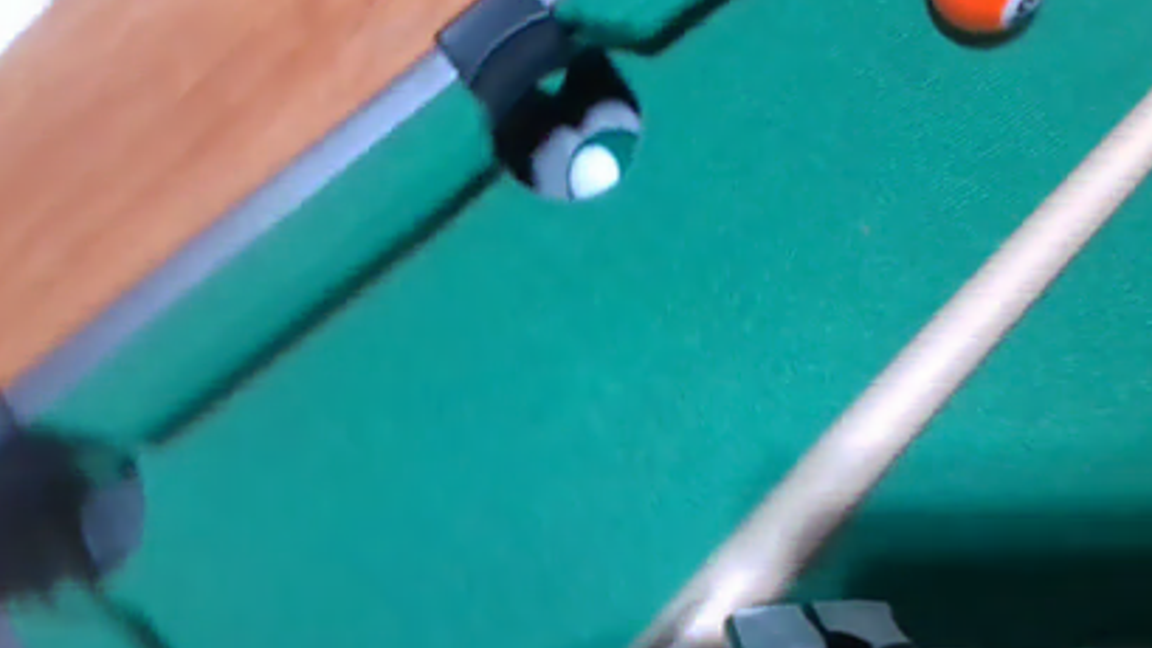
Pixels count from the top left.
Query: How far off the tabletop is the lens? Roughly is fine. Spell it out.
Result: Thirty-five centimetres
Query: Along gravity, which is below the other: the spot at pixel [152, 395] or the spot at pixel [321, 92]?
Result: The spot at pixel [321, 92]
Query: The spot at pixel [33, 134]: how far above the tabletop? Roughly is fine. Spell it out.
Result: Zero centimetres
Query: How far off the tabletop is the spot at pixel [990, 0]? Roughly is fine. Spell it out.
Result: Seven centimetres
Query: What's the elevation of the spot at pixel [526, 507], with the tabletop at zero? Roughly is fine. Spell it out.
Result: Five centimetres
